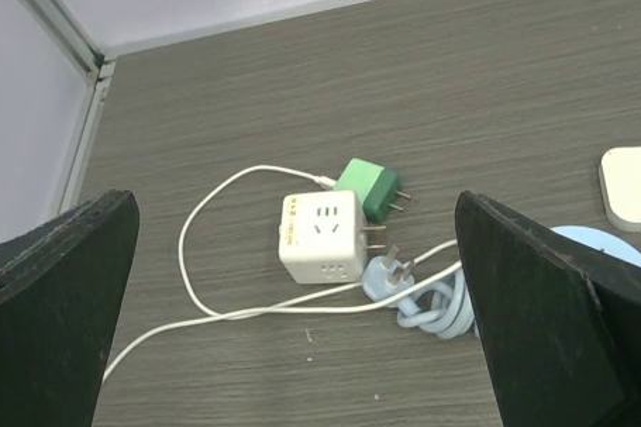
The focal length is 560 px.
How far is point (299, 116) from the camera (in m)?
0.550
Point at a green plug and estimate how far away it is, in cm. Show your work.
Location: (378, 183)
Edges: (348, 165), (399, 211)
Size in pixels = √((399 - 348)² + (211 - 165)²) = 69 px
Actual size ≈ 5.7 cm
Distance from the camera = focal length · actual size / size in pixels = 560 · 5.7 / 69 = 46.3 cm
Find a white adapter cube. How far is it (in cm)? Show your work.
Location: (321, 229)
Edges: (322, 192), (322, 283)
Size in pixels = 283 - 192 = 91 px
Actual size ≈ 7.1 cm
Distance from the camera = focal length · actual size / size in pixels = 560 · 7.1 / 91 = 43.7 cm
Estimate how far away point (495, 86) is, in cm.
50.8
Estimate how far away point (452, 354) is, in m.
0.383
